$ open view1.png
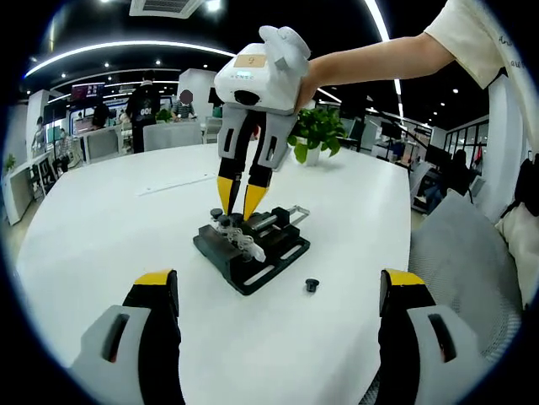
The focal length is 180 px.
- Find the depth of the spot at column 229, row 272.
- 20.4 centimetres
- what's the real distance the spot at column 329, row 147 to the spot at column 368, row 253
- 61.9 centimetres
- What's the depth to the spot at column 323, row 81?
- 20.6 centimetres
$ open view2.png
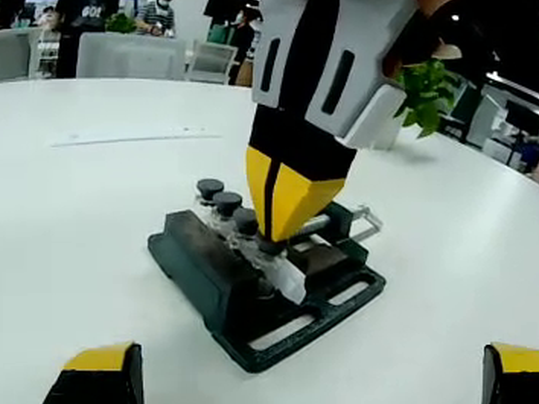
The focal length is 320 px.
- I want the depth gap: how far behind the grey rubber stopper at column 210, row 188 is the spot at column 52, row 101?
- 36.1 centimetres
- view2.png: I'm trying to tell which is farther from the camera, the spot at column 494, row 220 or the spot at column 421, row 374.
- the spot at column 494, row 220
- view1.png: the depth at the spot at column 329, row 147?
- 80.4 centimetres
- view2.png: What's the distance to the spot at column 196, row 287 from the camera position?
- 18.9 centimetres
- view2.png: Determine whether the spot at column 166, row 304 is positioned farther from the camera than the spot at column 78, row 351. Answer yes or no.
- yes
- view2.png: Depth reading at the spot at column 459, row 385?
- 16.8 centimetres
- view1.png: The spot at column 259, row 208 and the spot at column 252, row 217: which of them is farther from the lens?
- the spot at column 259, row 208
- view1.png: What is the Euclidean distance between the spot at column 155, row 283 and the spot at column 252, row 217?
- 24.4 centimetres
